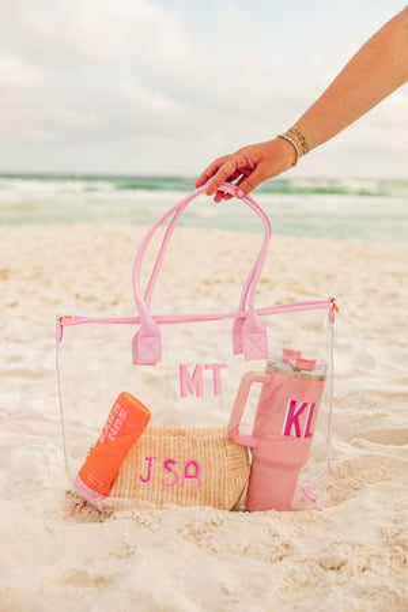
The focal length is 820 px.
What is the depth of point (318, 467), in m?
1.407
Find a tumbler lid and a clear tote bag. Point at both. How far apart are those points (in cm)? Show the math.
Tumbler lid: pixel (297, 370), depth ~ 134.5 cm
Clear tote bag: pixel (200, 396), depth ~ 141.8 cm
Difference in the image plane ~ 16.7 cm
Depth difference = 141.8 - 134.5 = 7.3 cm
Distance = sqrt(difference in the image plane**2 + depth difference**2) = sqrt(16.7**2 + 7.3**2) = 18.2 cm
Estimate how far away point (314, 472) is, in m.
1.399
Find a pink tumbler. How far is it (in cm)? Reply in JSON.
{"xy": [279, 427], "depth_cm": 134.3}
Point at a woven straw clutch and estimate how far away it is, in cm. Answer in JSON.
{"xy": [184, 469], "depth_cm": 135.0}
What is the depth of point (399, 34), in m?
1.277
